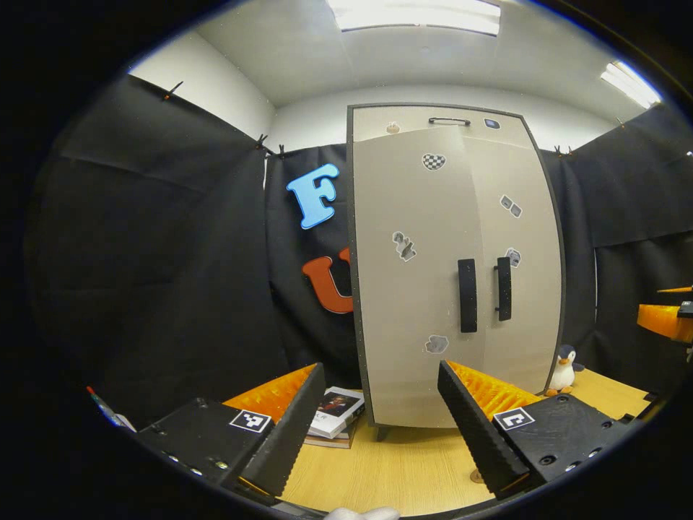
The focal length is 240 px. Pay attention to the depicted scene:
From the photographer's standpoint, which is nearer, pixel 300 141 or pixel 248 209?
pixel 248 209

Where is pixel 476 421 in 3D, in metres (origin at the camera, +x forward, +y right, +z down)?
(0.065, 0.051, 0.080)

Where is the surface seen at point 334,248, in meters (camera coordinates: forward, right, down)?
(1.118, -0.058, -0.060)

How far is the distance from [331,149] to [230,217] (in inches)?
26.33

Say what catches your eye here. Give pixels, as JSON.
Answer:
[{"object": "wooden table", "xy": [382, 472]}]

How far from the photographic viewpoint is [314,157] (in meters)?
1.169

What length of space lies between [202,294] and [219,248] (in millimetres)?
218

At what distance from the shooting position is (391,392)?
1.422 ft

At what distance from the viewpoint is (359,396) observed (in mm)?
702

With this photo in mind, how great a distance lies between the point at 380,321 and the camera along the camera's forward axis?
1.450 ft

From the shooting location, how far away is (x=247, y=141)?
965 millimetres

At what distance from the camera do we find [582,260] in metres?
0.708

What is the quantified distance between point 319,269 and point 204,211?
2.027ft

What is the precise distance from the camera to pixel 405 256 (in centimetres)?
40.9

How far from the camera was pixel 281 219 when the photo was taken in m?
1.158

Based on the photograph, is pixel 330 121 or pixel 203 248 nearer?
pixel 203 248

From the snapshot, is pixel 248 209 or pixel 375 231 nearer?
pixel 375 231

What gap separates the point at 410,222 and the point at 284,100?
2300 millimetres
